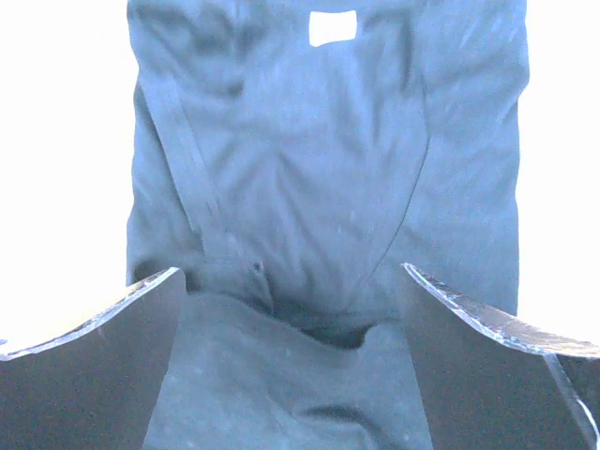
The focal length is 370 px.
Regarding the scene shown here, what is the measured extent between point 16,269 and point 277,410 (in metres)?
0.186

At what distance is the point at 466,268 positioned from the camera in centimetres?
23.1

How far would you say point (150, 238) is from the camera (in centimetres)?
23.0

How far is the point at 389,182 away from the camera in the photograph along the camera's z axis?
23.0 centimetres

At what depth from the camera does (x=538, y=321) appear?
0.233 m

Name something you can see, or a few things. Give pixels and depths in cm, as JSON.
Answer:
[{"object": "shirt", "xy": [320, 159], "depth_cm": 23.2}, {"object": "white label", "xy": [333, 28], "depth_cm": 24.3}]

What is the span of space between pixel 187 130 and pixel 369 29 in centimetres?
13.6

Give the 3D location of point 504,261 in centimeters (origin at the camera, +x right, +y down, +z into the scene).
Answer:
(12.9, 2.1, 23.4)

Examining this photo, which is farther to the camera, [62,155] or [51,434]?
[62,155]

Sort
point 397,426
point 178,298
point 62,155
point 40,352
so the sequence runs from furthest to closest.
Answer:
point 62,155 → point 397,426 → point 178,298 → point 40,352

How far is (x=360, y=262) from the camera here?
230mm

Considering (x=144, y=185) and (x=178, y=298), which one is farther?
(x=144, y=185)

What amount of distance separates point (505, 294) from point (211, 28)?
0.253 meters

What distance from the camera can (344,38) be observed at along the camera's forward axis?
242mm

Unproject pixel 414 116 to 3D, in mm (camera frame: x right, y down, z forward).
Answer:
(71, -70, 234)

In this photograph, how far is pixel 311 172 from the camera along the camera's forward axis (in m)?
0.232

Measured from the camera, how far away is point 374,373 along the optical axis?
0.222 meters

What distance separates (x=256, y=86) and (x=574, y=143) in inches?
8.53
